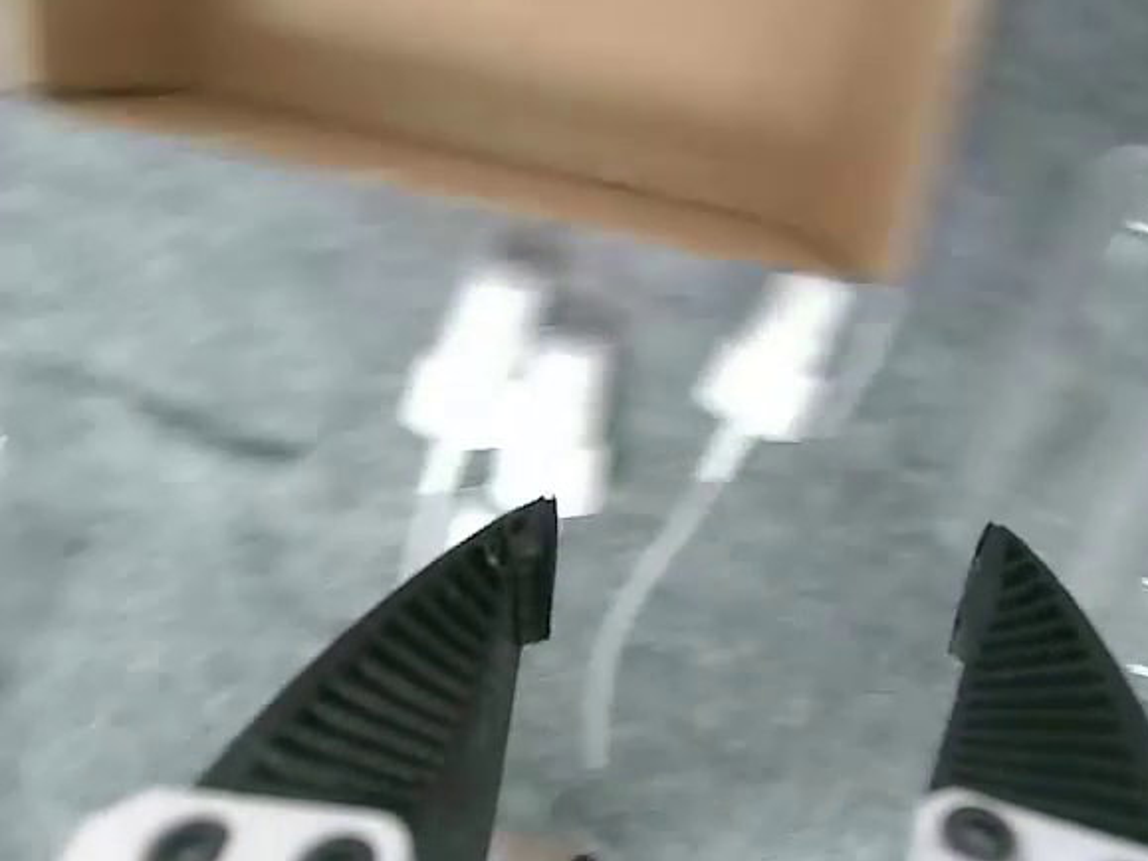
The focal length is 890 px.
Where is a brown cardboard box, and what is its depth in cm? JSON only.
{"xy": [710, 80], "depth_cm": 19.4}
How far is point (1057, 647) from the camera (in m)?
0.098
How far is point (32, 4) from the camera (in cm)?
14.9
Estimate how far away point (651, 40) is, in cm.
19.2
